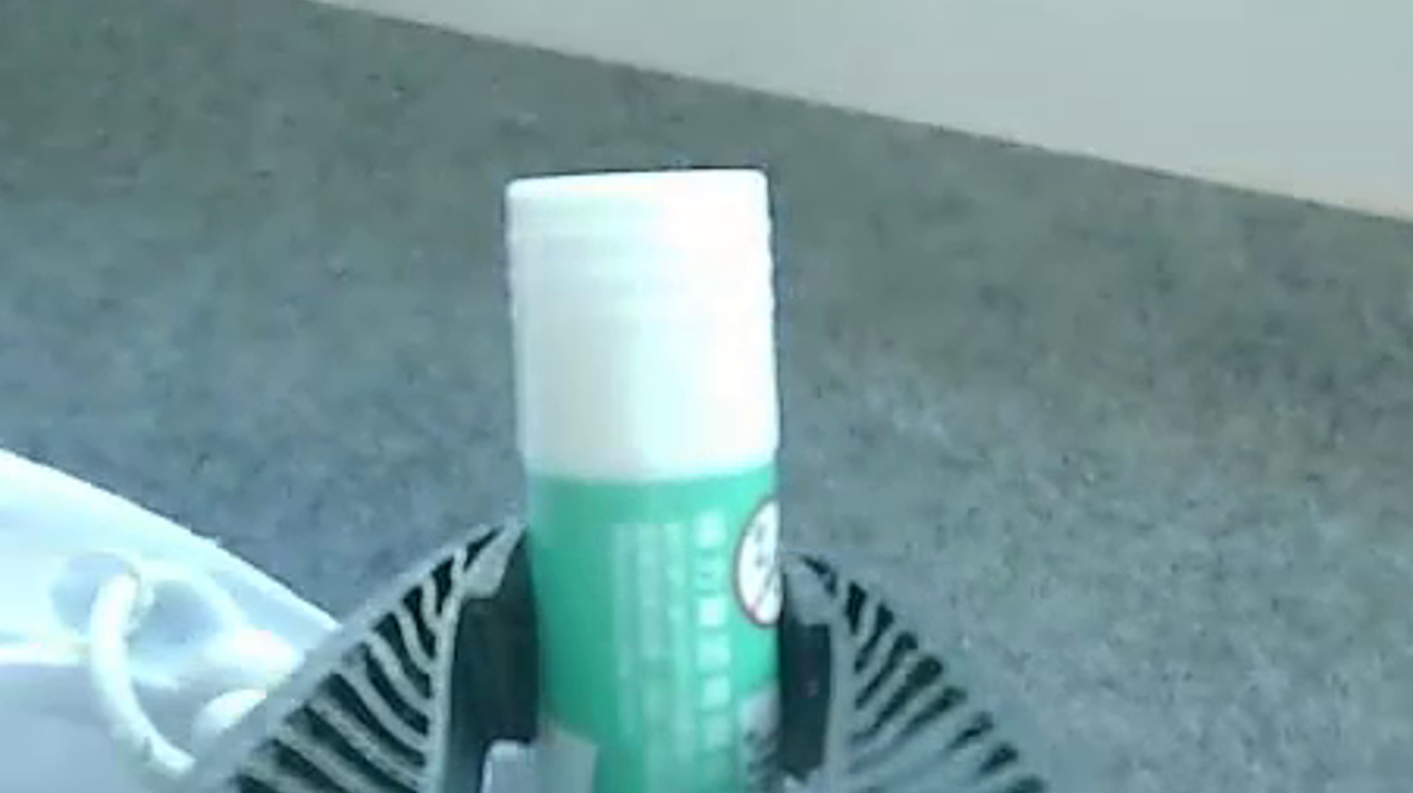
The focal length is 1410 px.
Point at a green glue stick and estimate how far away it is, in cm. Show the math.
Location: (640, 267)
Endpoints: (539, 619), (777, 607)
Apparent span = sqrt((777 - 539)^2 + (619 - 607)^2) = 238 px
Physical span: about 2.0 cm
Depth = focal length * physical span / apparent span = 1410 * 2.0 / 238 = 11.8 cm
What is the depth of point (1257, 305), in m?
0.41
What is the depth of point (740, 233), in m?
0.12
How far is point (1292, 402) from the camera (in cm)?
38.3
